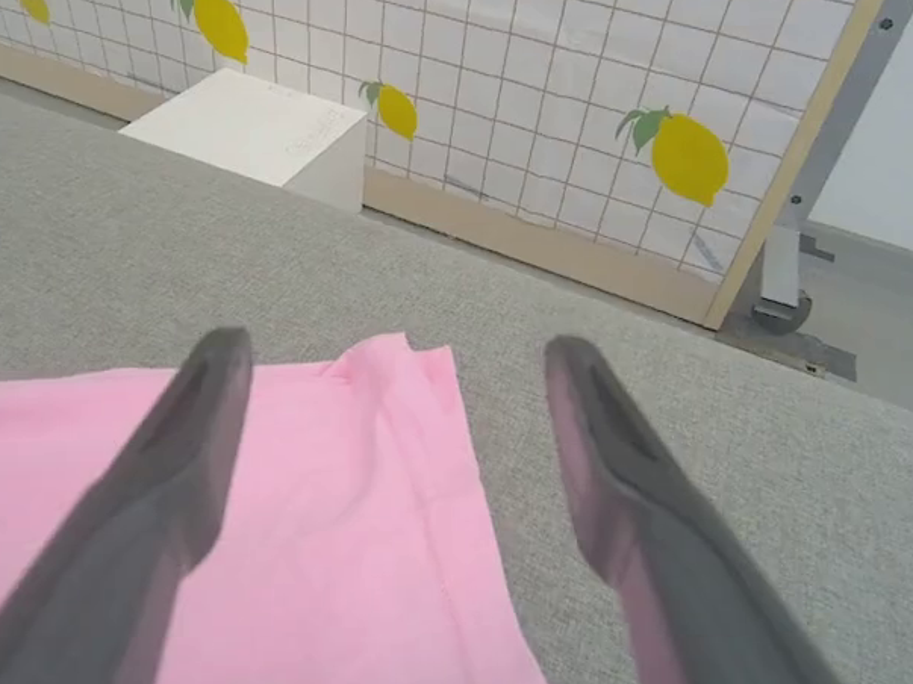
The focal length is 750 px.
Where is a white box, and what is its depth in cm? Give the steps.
Pixel: (252, 139)
Edges: (171, 99), (364, 164)
Size in pixels = sqrt((364 - 171)**2 + (164 - 99)**2) = 204 px
Real size ~ 25.1 cm
Distance from the camera = focal length * real size / size in pixels = 750 * 25.1 / 204 = 92.3 cm
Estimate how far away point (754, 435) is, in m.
0.299
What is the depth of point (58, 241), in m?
0.354
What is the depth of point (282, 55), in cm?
94.3
